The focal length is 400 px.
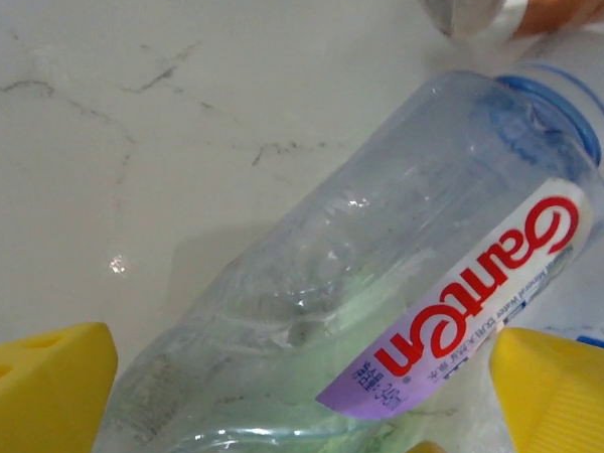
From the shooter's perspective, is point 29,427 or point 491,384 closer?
point 29,427

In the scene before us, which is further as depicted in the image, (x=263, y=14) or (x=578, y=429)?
(x=263, y=14)

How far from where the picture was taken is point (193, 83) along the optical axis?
123 millimetres

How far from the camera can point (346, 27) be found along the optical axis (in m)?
0.12

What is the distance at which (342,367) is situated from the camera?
0.267 ft

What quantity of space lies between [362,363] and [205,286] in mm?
67

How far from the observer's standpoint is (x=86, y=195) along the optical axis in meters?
0.12

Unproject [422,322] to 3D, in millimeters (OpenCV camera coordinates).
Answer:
(23, 19, 77)

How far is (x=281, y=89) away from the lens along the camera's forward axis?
0.406 ft

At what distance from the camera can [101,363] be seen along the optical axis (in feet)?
0.29

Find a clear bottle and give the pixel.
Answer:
(381,286)

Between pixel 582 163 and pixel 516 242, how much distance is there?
0.02m

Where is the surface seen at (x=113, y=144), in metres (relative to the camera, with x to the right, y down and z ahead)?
(-0.060, -0.026, 0.124)

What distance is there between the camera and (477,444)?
136mm

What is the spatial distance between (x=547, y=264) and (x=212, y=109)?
0.10 meters

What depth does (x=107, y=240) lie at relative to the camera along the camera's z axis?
127mm

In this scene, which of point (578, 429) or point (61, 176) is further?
point (61, 176)

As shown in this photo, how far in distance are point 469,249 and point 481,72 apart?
0.08m
